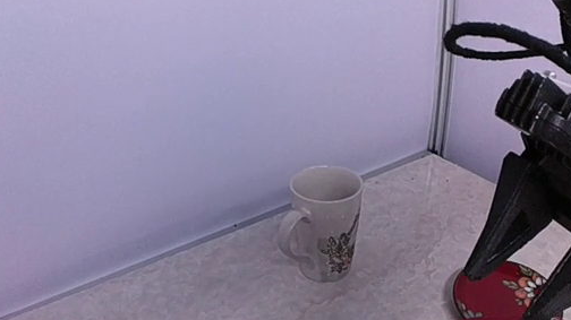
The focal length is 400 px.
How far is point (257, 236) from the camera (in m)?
0.642
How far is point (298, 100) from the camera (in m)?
0.659
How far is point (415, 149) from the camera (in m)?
0.897
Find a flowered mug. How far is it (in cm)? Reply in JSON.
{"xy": [316, 232], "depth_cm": 49.4}
